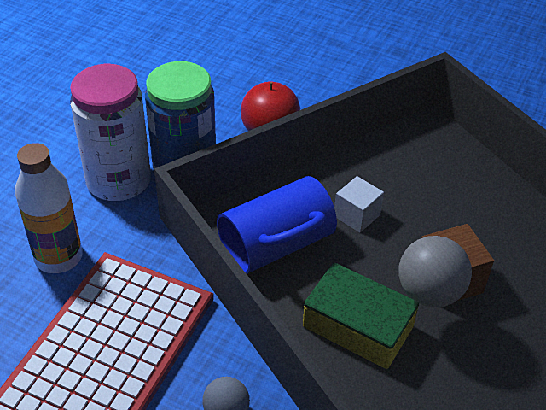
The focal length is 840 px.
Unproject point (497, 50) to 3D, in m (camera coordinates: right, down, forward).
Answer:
(0.309, -0.212, 1.169)

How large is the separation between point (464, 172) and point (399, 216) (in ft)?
0.364

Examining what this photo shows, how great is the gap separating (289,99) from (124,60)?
0.906 feet

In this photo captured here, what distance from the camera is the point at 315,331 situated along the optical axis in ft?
2.721

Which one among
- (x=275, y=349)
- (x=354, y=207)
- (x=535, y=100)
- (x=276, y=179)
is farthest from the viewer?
(x=535, y=100)

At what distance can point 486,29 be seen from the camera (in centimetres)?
120.4

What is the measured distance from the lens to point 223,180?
37.25 inches

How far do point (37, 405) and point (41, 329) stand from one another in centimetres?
9.8

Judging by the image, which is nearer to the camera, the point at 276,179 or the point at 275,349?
the point at 275,349

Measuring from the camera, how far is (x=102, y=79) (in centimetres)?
87.6

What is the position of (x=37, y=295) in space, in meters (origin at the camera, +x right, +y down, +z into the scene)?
(-0.243, 0.093, 0.859)

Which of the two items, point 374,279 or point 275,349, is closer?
point 275,349

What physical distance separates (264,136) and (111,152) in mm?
171

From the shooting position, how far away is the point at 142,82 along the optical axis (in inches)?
43.54

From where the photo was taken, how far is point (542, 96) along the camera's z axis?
1101 mm

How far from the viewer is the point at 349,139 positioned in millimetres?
1029

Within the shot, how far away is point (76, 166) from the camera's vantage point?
3.258 feet

